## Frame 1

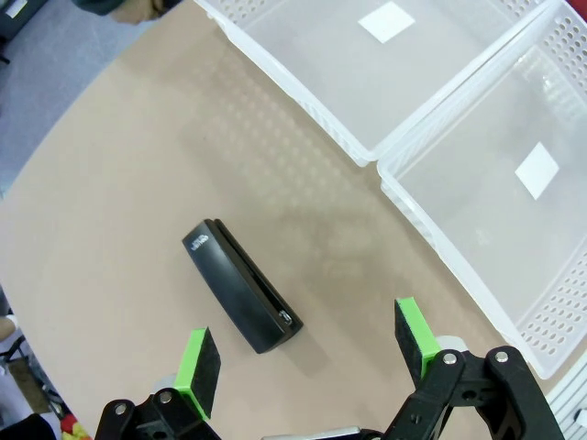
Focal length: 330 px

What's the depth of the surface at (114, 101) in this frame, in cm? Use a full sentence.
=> The distance from the camera to the surface at (114, 101) is 31.2 centimetres.
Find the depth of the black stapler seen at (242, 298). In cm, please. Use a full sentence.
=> From where the picture was taken, the black stapler seen at (242, 298) is about 23.7 centimetres away.
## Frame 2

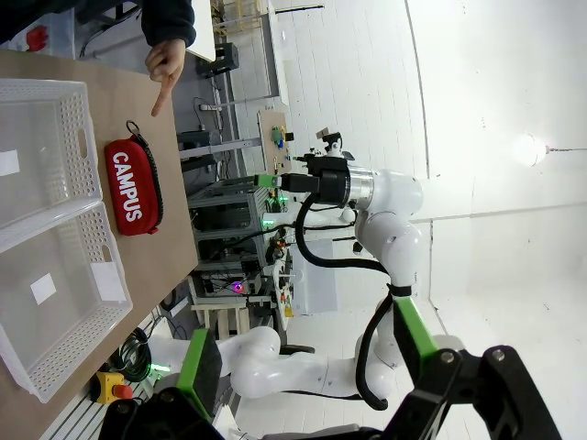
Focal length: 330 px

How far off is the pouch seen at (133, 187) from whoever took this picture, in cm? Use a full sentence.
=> The picture puts the pouch seen at (133, 187) at a depth of 65.4 centimetres.
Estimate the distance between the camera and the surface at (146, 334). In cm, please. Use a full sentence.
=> The estimated depth of the surface at (146, 334) from the camera is 89.0 centimetres.
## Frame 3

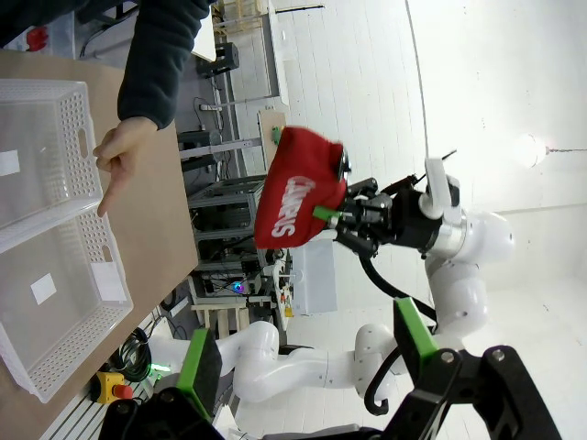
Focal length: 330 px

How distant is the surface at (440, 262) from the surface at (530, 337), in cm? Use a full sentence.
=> Measured in 3D, the distance from the surface at (530, 337) to the surface at (440, 262) is 374.4 centimetres.
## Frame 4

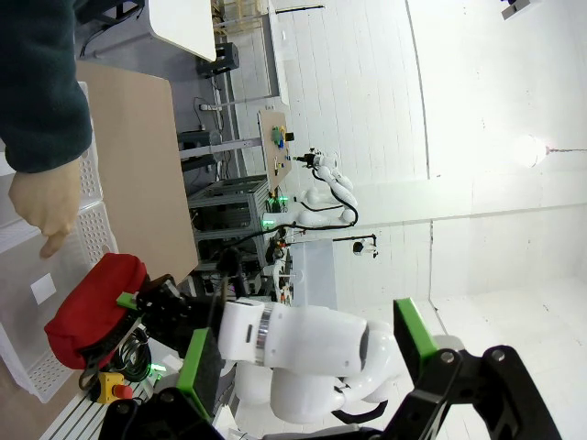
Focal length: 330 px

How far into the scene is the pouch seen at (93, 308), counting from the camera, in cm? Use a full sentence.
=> The camera's distance to the pouch seen at (93, 308) comes out to 38.7 centimetres.
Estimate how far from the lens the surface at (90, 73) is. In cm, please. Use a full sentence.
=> The estimated depth of the surface at (90, 73) from the camera is 55.1 centimetres.
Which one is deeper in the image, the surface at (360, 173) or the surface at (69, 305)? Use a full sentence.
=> Of the surface at (69, 305) and the surface at (360, 173), the one farther from the camera is the surface at (360, 173).
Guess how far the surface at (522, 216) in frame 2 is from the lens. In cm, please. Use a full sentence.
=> Relative to the camera, the surface at (522, 216) in frame 2 sits at a depth of 392.5 centimetres.
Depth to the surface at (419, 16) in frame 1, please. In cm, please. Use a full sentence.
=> Along the camera's viewing axis, the surface at (419, 16) in frame 1 is 27.8 centimetres out.
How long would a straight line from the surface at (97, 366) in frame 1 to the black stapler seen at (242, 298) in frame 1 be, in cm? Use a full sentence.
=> Taking depth into account, the surface at (97, 366) in frame 1 and the black stapler seen at (242, 298) in frame 1 are 21.7 centimetres apart.
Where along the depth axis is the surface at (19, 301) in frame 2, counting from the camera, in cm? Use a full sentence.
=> Seen from the camera, the surface at (19, 301) in frame 2 lies at a depth of 37.0 centimetres.
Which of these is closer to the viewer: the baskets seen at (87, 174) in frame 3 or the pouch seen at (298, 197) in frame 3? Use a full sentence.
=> Comparing how far the baskets seen at (87, 174) in frame 3 and the pouch seen at (298, 197) in frame 3 are from the camera, the nearer is the pouch.
